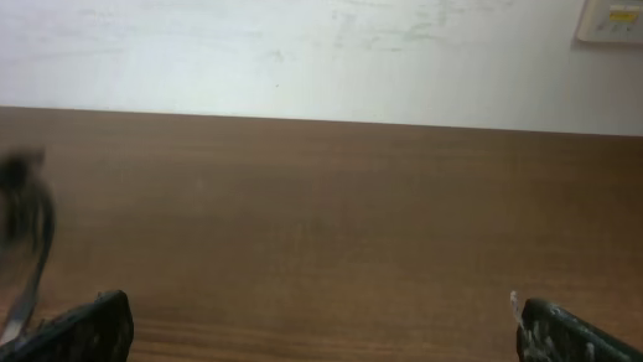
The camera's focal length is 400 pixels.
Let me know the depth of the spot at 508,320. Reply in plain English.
The depth of the spot at 508,320 is 0.306 m.

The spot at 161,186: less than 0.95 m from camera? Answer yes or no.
Yes.

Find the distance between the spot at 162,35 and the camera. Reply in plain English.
Measured from the camera, the spot at 162,35 is 0.572 m away.

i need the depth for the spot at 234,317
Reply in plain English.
The z-distance from the camera to the spot at 234,317 is 0.302 m.

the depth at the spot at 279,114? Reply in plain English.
The photo places the spot at 279,114 at a depth of 0.627 m.

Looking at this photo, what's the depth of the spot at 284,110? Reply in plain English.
From the viewpoint of this photo, the spot at 284,110 is 0.623 m away.

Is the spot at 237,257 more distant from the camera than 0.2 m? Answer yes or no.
Yes.

